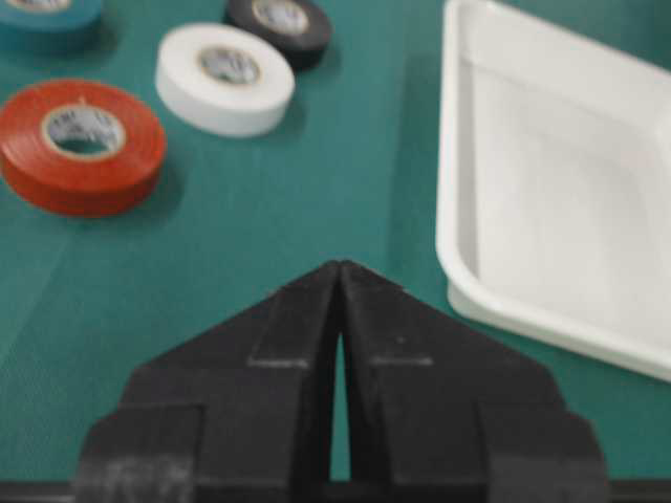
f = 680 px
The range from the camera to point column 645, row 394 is 14in.
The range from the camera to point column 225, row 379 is 3in.
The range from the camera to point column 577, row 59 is 21in.
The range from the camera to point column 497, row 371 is 3in.
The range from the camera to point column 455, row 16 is 19in.
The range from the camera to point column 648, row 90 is 21in.
